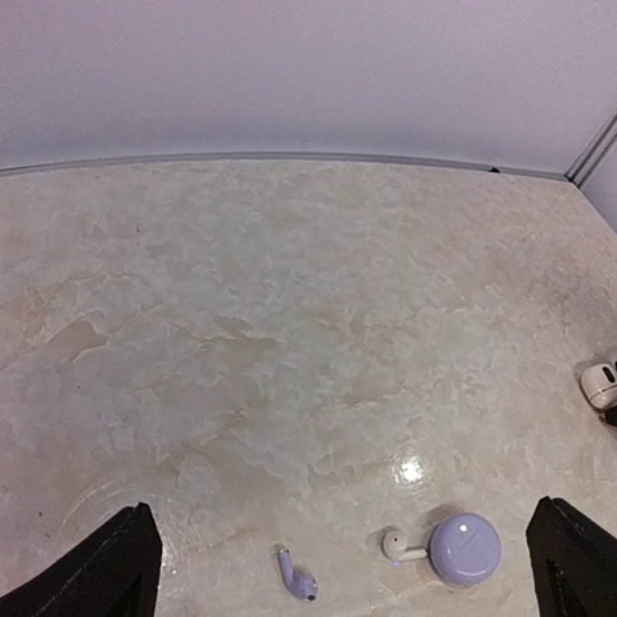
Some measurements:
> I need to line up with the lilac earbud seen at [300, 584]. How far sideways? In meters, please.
To line the gripper up with the lilac earbud seen at [300, 584], it needs to move 0.021 meters left.
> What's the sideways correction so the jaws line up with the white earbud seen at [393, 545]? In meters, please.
For the fingers to line up with the white earbud seen at [393, 545], the hand should shift 0.034 meters right.
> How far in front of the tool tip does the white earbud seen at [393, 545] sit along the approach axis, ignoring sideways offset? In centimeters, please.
Ignoring sideways offset, the white earbud seen at [393, 545] is ahead of the fingertips along the gripper's axis by 10.1 centimeters.
